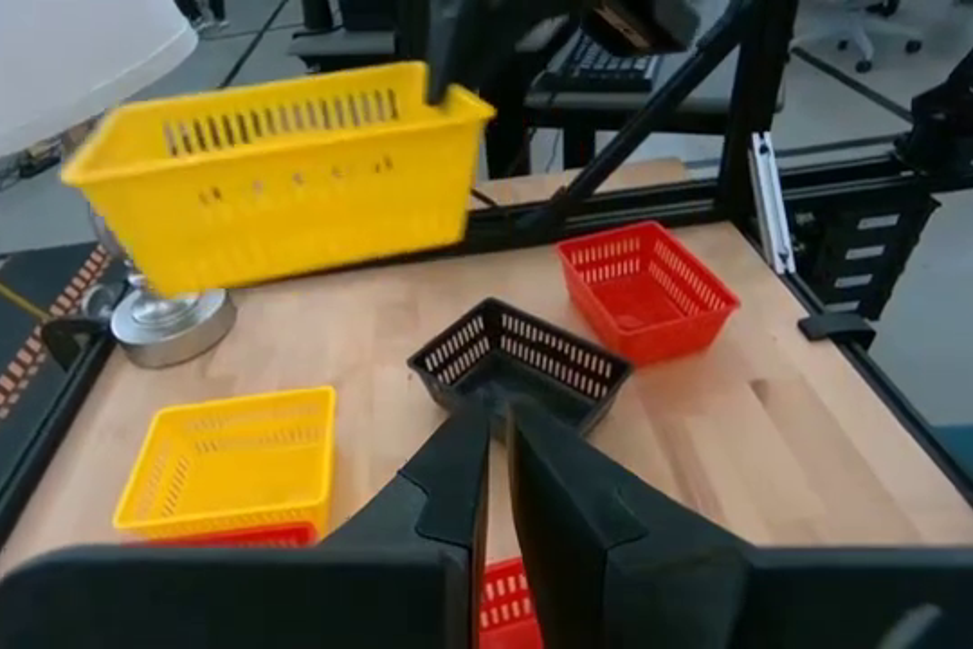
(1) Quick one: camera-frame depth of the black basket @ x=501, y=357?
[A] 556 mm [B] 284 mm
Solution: A
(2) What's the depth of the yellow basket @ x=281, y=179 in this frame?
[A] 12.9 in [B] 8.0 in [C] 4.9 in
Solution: B
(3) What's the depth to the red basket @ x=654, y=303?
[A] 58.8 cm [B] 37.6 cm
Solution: A
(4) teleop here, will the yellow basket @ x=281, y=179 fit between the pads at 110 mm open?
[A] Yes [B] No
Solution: B
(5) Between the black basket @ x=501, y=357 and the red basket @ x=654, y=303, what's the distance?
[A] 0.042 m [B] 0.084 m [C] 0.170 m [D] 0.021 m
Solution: C
